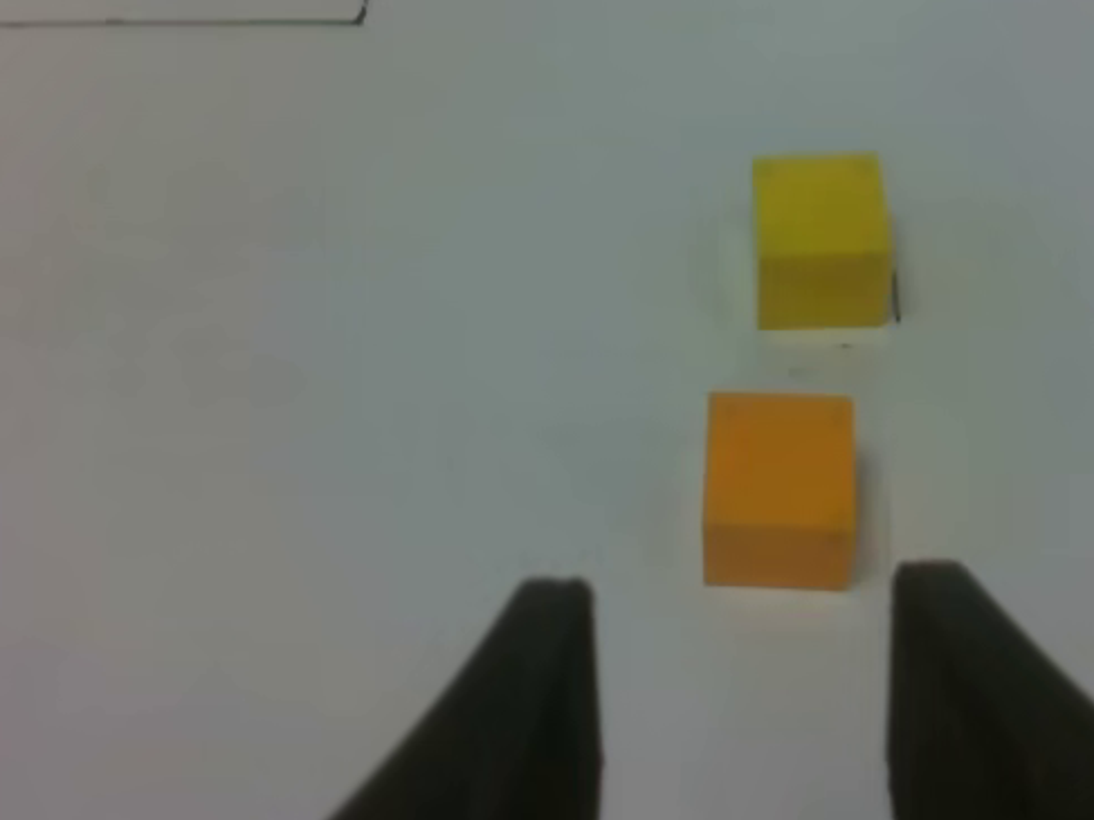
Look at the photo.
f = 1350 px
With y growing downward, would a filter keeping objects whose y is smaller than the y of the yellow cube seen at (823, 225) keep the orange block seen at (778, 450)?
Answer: no
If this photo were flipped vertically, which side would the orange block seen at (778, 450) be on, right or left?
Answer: right
